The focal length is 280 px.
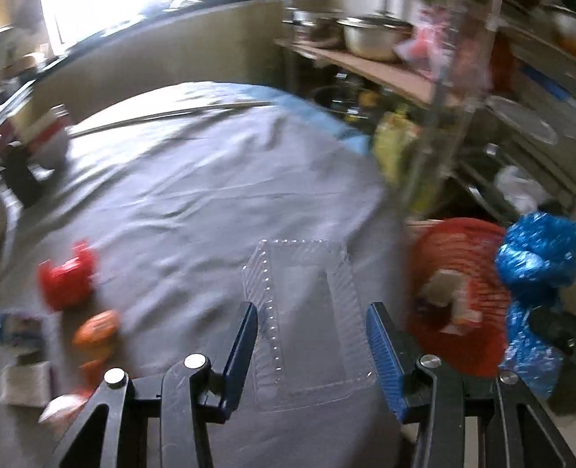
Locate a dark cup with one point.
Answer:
[23,174]

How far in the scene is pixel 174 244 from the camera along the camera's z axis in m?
0.28

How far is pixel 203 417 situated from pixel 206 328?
16.3 cm

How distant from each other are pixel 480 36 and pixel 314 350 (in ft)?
1.87

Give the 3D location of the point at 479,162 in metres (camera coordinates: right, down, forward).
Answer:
(0.474, -0.183, 0.554)

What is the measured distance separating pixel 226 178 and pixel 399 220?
8.24 inches

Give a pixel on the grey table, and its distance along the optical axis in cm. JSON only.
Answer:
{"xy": [202, 199], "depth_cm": 31.4}

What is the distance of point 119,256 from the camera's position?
27.2 centimetres

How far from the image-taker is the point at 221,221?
0.953 feet

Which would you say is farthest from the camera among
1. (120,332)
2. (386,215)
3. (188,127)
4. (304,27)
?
(304,27)

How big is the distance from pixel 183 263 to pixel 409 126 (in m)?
0.67

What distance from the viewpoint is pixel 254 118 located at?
0.42 metres

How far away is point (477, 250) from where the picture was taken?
0.35m

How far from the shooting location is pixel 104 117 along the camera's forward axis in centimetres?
52.8

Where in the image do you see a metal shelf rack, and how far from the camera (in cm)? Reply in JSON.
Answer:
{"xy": [483, 61], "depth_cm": 35.2}

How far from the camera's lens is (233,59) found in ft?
4.28

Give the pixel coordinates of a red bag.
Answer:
[67,276]

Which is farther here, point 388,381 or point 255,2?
point 255,2

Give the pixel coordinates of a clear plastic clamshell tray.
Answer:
(305, 326)

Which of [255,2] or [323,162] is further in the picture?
[255,2]

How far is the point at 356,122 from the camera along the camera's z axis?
80.9 cm

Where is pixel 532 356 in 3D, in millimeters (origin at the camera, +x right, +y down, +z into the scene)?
(152, 77, 109)
